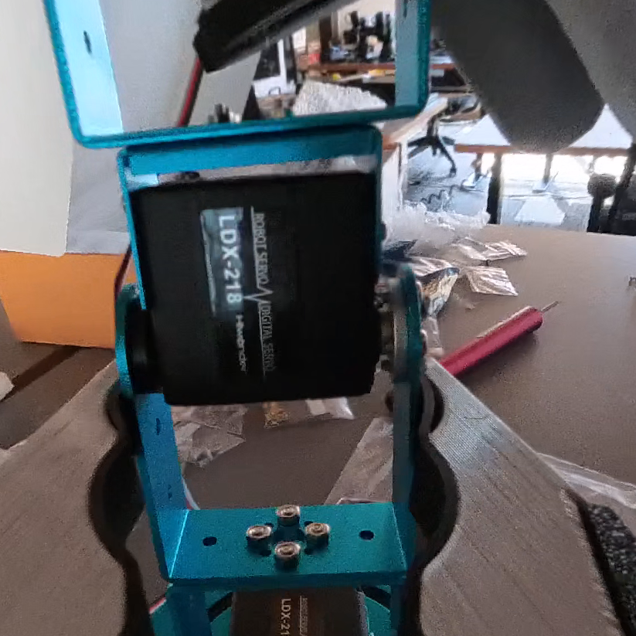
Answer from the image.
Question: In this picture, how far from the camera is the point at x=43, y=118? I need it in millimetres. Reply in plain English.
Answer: The point at x=43, y=118 appears at a camera distance of 440 mm.

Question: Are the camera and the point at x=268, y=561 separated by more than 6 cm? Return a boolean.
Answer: true

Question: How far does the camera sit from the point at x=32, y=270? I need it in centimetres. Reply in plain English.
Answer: From where the picture was taken, the point at x=32, y=270 is about 50.6 cm away.

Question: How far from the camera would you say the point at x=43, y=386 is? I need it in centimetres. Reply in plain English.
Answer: Looking through the camera, the point at x=43, y=386 is about 47.9 cm away.

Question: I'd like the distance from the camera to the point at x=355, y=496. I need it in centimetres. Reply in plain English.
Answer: The camera is separated from the point at x=355, y=496 by 35.0 cm.

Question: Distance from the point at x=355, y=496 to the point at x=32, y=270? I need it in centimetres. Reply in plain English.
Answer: The distance from the point at x=32, y=270 to the point at x=355, y=496 is 32.9 cm.

